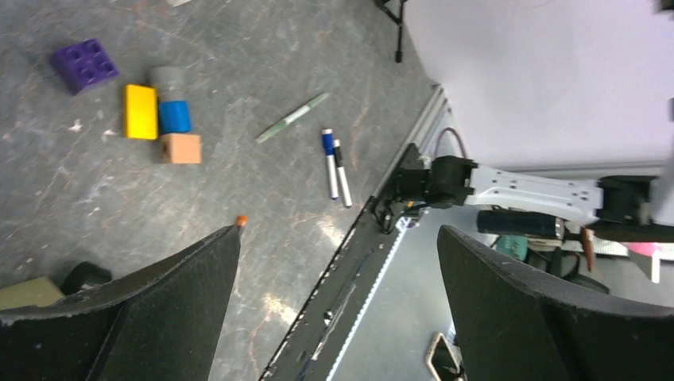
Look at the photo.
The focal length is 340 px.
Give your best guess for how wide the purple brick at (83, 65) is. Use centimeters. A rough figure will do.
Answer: roughly 4 cm
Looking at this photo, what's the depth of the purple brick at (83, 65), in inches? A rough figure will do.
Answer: About 11 in from the camera.
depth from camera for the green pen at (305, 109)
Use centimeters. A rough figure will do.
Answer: Somewhere near 50 cm.
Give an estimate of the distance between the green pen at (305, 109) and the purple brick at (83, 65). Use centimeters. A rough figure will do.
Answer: 27 cm
